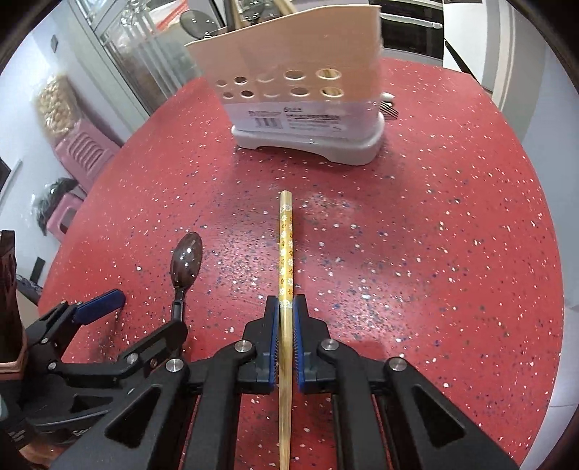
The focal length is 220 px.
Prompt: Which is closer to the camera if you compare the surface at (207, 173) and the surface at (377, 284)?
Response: the surface at (377, 284)

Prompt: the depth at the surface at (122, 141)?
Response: 102.6 cm

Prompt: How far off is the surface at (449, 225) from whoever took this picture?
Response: 12.7 cm

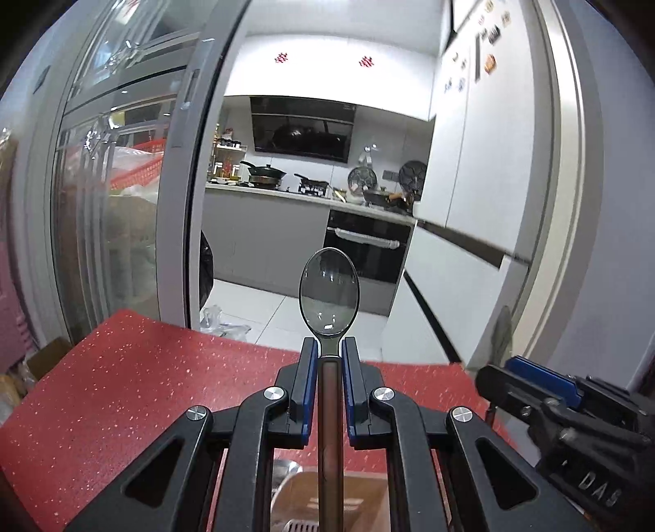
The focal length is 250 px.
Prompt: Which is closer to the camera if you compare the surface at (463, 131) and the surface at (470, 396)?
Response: the surface at (470, 396)

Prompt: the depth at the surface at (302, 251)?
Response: 180.9 cm

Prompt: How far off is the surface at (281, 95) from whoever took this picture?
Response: 153.4 cm

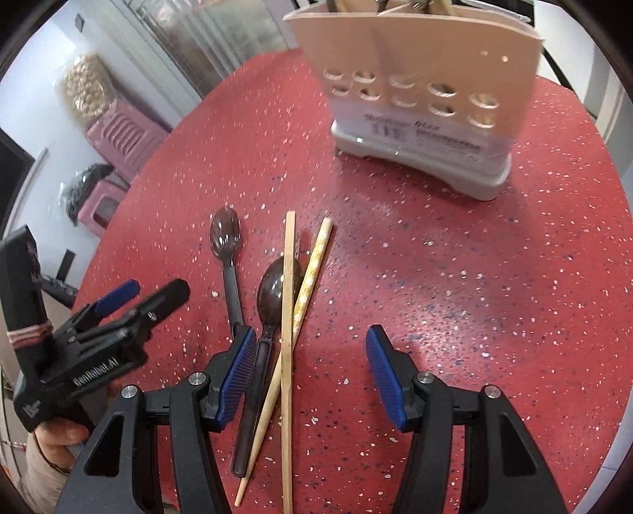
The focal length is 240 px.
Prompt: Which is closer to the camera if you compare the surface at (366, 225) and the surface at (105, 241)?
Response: the surface at (366, 225)

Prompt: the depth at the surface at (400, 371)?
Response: 8.1 cm

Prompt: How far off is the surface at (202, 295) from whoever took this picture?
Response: 18.8 cm

